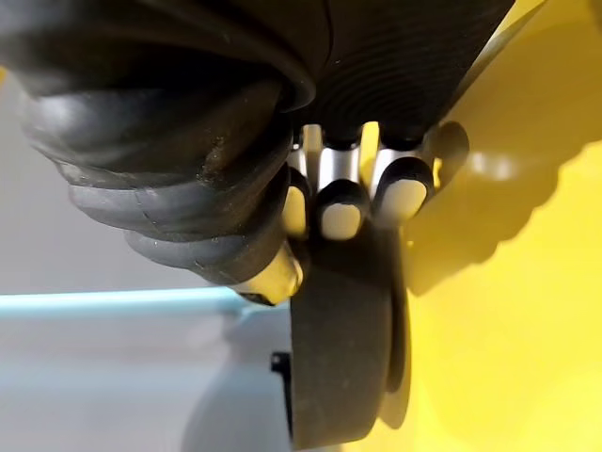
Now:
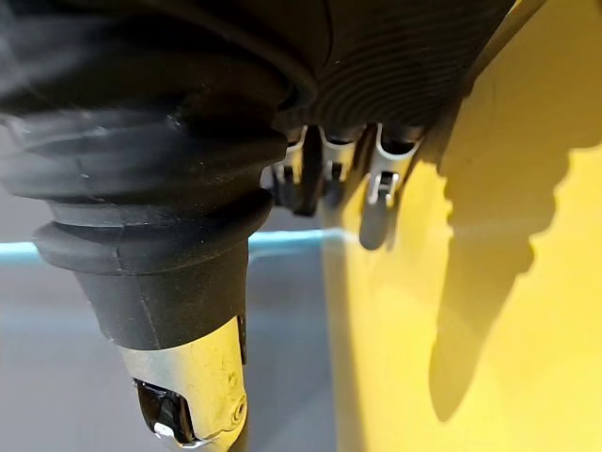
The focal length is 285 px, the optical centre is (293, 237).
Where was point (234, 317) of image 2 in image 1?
on the gripper
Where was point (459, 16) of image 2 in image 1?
on the gripper
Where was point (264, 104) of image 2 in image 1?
on the gripper
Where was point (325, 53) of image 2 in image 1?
on the gripper
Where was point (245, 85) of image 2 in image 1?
on the gripper
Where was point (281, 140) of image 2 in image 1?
on the gripper
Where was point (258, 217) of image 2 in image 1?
on the gripper
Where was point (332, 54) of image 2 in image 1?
on the gripper
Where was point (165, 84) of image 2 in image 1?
on the gripper
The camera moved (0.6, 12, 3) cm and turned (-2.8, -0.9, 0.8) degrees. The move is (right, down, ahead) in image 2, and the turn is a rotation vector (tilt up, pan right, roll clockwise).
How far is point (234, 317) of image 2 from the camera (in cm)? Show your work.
In image 1: it moves with the camera, so can't triangulate
Depth ≈ 7.9 cm
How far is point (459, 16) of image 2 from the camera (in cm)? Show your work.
In image 1: it moves with the camera, so can't triangulate
Depth ≈ 5.9 cm
